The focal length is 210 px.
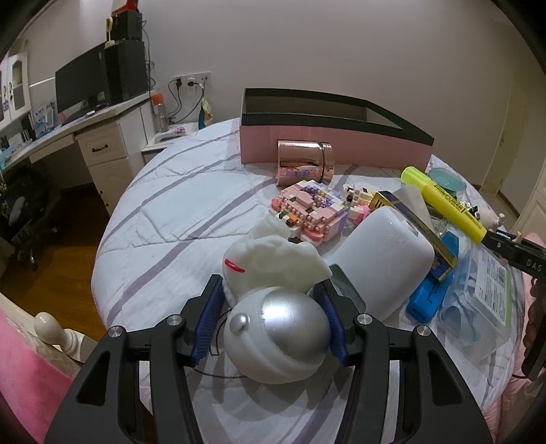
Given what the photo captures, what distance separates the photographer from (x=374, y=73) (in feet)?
3.428

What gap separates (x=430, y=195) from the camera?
0.141 metres

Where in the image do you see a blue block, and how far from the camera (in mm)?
(430,294), 98 mm

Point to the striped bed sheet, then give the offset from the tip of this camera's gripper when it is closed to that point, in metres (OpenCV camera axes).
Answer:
[177, 212], offset (-0.074, -0.045, 0.031)

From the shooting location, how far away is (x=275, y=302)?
2.96 inches

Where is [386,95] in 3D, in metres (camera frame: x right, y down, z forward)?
(0.880, -0.960, 1.154)

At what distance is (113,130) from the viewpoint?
2.268 feet

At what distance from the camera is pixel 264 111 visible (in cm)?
37.9

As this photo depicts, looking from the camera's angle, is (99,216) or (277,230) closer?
(277,230)

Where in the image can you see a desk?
(85,126)

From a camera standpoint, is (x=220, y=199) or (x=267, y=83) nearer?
(x=220, y=199)

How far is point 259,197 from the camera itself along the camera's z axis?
180 mm

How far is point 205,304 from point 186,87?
54.55 inches

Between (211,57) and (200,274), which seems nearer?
(200,274)

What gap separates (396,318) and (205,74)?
55.29 inches

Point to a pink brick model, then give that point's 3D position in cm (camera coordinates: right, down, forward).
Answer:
(307,212), at (2.7, -0.9, 14.0)

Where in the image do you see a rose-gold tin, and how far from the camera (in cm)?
[305,162], 17.7 cm

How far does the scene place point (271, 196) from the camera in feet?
0.595

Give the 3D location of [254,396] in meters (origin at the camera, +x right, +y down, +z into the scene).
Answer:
(-0.006, 0.078, 0.072)

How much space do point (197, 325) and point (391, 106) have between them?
1775 mm

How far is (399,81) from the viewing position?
41.92 inches

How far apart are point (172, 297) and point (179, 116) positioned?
139.1 cm
